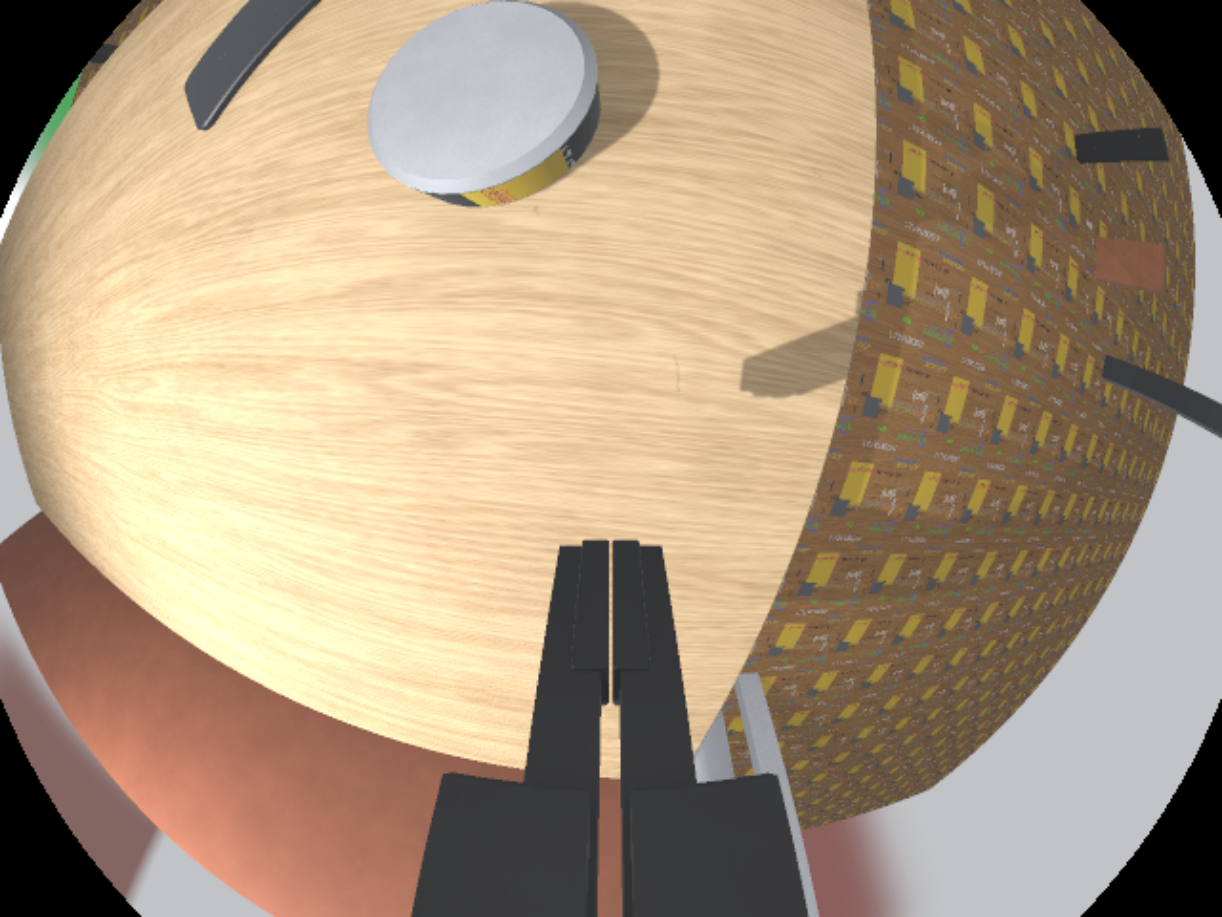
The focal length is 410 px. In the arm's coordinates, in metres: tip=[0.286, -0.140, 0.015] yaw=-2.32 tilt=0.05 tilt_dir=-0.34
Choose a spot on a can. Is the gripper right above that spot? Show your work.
Can: pixel (487, 104)
Where the gripper would land: (614, 446)
Gap right in the picture ≈ -0.040 m
Gap up in the picture ≈ 0.133 m
Picture right, in the arm's axes = (cos(yaw), sin(yaw)) = (cos(-2.32), sin(-2.32)) = (-0.681, -0.732)
Picture up, in the arm's axes = (-sin(yaw), cos(yaw)) = (0.732, -0.681)
Move = gap right × picture right + gap up × picture up = -0.040 × (-0.681, -0.732) + 0.133 × (0.732, -0.681) = (0.125, -0.061) m
New position = tip + move = (0.286, -0.140) + (0.125, -0.061) = (0.411, -0.201) m
Distance to move = √(0.125² + (-0.061)²) = 0.139 m
Lined up (within 0.02 m)? 0.139 ≥ 0.02, so no
